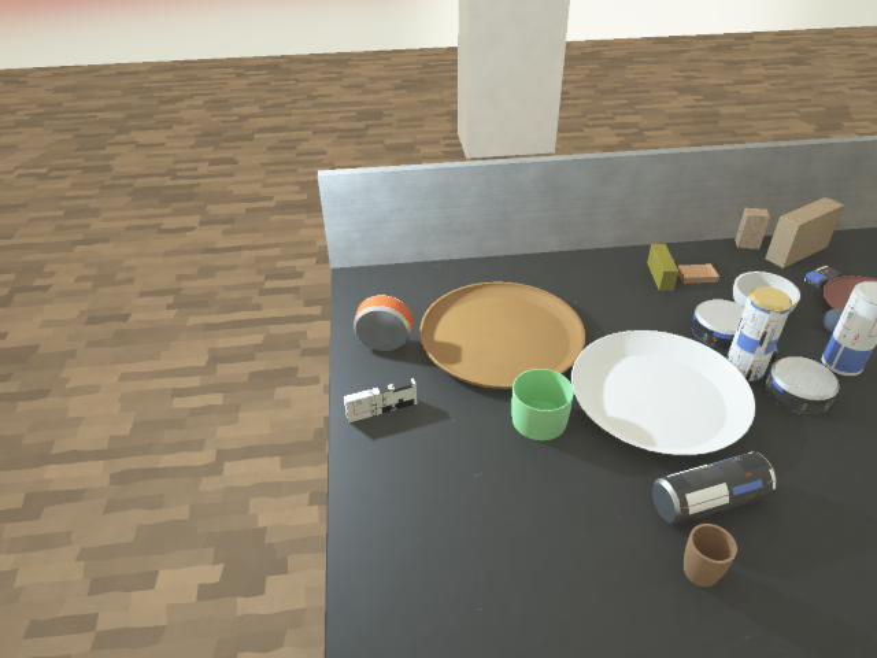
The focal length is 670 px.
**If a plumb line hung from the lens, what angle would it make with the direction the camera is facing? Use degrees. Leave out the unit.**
51

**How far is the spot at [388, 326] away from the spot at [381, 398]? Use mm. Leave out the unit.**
126

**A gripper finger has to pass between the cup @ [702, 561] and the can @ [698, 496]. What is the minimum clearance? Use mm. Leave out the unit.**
27

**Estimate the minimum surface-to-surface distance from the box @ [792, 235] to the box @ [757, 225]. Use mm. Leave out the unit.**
26

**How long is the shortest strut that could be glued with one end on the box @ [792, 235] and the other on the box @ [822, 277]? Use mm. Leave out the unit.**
42

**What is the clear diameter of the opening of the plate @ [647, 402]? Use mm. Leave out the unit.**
237

